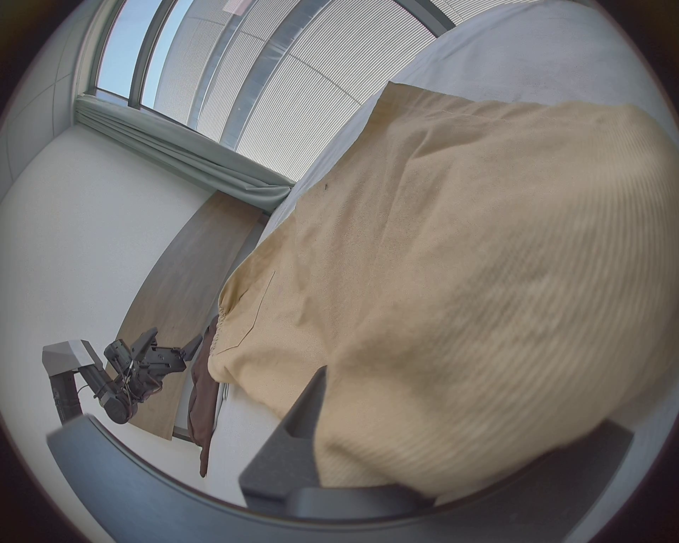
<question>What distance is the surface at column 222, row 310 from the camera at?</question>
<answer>Roughly 33.7cm.</answer>
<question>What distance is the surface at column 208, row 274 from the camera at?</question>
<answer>Roughly 88.9cm.</answer>
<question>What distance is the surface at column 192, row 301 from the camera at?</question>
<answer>Roughly 78.1cm.</answer>
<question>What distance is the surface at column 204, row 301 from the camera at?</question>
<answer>Roughly 81.8cm.</answer>
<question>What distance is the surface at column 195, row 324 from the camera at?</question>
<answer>Roughly 74.0cm.</answer>
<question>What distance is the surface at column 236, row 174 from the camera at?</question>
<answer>Roughly 101.9cm.</answer>
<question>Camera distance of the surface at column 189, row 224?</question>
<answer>Roughly 92.4cm.</answer>
